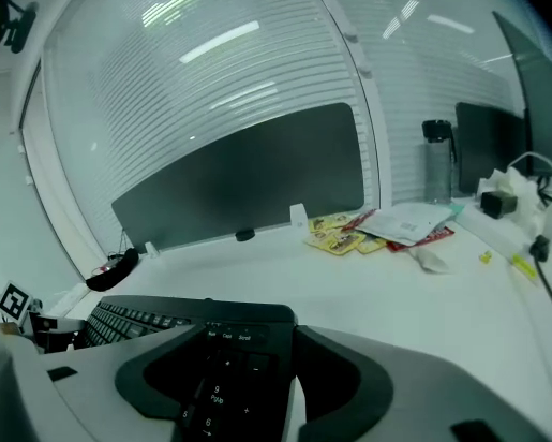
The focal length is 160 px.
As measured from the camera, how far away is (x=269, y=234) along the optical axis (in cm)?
40.7

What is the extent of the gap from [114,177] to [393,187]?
87.0 centimetres

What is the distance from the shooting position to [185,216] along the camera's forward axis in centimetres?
42.7

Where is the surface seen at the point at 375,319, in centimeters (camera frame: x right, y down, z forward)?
(11.3, 10.2, 14.6)

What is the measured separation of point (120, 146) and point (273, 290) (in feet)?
2.102

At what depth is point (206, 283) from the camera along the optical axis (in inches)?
10.92

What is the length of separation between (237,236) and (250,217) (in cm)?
6.3

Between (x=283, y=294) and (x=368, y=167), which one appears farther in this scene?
(x=368, y=167)

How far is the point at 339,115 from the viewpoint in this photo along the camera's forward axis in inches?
12.02

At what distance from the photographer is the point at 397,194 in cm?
36.8

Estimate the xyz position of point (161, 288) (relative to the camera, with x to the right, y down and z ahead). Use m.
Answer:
(-0.261, 0.148, 0.295)

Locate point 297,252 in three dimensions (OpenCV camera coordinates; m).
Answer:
(0.041, 0.059, 0.303)

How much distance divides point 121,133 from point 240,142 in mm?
429

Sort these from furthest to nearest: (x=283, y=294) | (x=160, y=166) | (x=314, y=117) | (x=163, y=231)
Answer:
(x=163, y=231) → (x=160, y=166) → (x=314, y=117) → (x=283, y=294)

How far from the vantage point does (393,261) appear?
0.699 feet

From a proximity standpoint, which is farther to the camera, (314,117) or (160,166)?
(160,166)

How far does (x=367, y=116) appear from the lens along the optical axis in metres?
0.321

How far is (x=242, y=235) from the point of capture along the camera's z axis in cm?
41.6

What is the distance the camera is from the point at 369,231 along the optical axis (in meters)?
0.285

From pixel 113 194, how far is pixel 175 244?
0.343 meters

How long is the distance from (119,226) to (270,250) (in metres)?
0.658

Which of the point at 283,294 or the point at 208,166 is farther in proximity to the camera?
the point at 208,166

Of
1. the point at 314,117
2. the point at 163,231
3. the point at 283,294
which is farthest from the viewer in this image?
the point at 163,231
